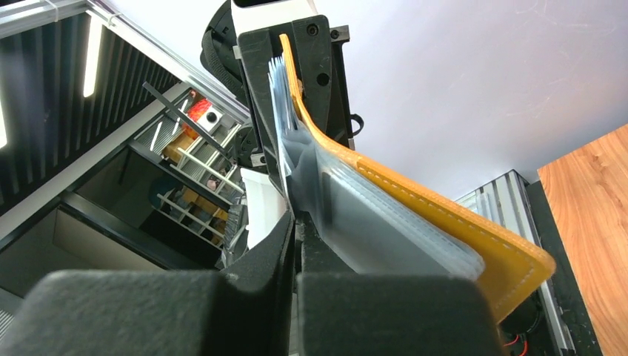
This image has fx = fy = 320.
<question>gripper to the yellow cover seen at 520,265: go left or go right? Answer in a sentence.</question>
<answer>To bring the tool in line with the yellow cover seen at 520,265, nudge it right.</answer>
<question>Tell me the distance from the viewpoint to the yellow cover seen at 520,265. Report lengths in meters. Answer in a sentence.</question>
<answer>From the viewpoint of this photo, the yellow cover seen at 520,265 is 0.076 metres away.</answer>
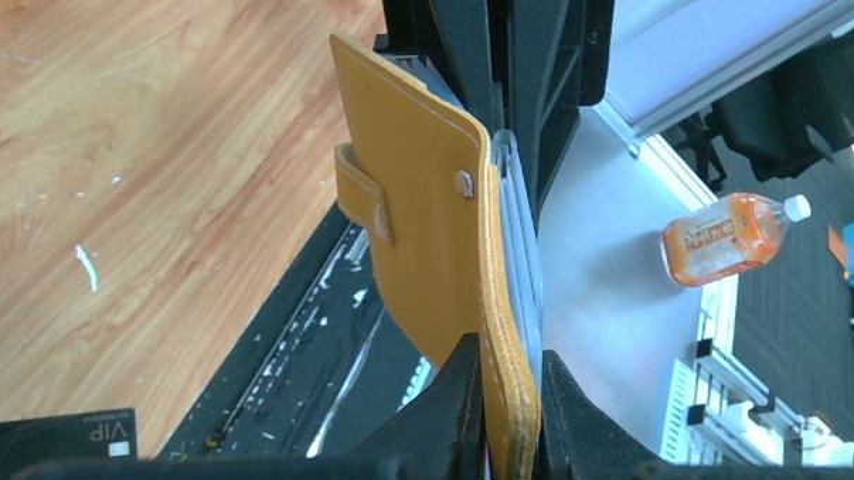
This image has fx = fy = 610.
<question>gripper to the credit card seen at 14,445: go left or go right? Answer in a sentence.</question>
<answer>To bring the tool in line with the credit card seen at 14,445, nudge it left.</answer>
<question>Tell me the distance from the viewpoint to the credit card seen at 14,445. Report lengths in meters. Answer in a sentence.</question>
<answer>From the viewpoint of this photo, the credit card seen at 14,445 is 0.364 metres away.</answer>
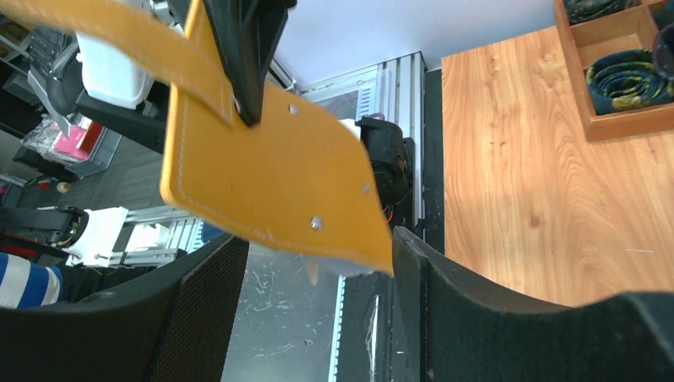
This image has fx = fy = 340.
<question>gripper to the yellow cover seen at 274,177: go left or go right? Answer in a sentence.</question>
<answer>To bring the tool in line with the yellow cover seen at 274,177, nudge it left.</answer>
<question>Tell me the distance from the viewpoint to the yellow cover seen at 274,177. Report lengths in meters. Answer in a sentence.</question>
<answer>From the viewpoint of this photo, the yellow cover seen at 274,177 is 0.148 metres away.</answer>
